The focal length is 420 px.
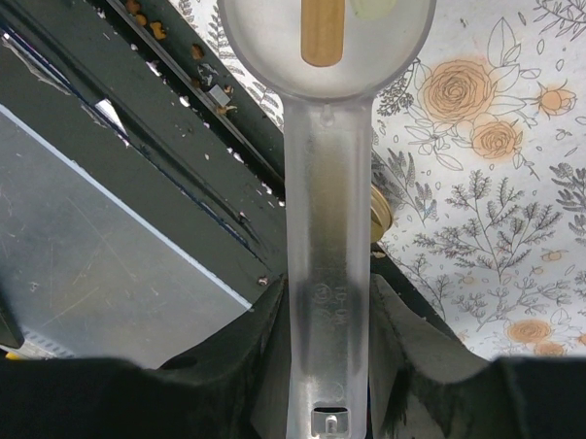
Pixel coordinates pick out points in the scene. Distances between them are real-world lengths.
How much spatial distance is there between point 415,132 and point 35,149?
28.6 centimetres

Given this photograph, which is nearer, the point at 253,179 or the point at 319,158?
the point at 319,158

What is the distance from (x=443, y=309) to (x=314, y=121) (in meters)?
0.323

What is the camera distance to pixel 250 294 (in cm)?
41.8

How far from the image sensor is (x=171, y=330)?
0.510 m

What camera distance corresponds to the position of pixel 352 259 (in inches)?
4.59

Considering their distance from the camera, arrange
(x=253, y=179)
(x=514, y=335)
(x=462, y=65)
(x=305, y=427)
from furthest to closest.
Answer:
(x=514, y=335), (x=253, y=179), (x=462, y=65), (x=305, y=427)

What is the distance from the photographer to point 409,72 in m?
0.235

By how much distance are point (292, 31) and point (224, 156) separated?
21.8 centimetres

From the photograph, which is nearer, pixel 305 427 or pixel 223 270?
pixel 305 427

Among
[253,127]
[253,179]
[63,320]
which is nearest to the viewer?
[253,127]

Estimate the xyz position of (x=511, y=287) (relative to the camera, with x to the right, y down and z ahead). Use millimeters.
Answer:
(186, 58, 340)

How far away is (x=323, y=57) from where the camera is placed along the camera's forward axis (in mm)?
97

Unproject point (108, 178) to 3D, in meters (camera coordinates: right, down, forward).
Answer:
(-0.145, -0.032, 0.346)

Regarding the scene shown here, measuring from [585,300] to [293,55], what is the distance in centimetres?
35.6

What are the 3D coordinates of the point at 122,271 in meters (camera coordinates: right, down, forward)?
(-0.170, 0.053, 0.439)

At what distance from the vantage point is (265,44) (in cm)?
9.8

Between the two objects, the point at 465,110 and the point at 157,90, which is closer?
the point at 465,110

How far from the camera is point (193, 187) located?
1.102 ft

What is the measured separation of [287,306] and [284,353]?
14mm

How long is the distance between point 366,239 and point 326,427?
0.065 metres

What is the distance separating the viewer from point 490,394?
0.034 meters

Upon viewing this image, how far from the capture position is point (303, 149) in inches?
4.34
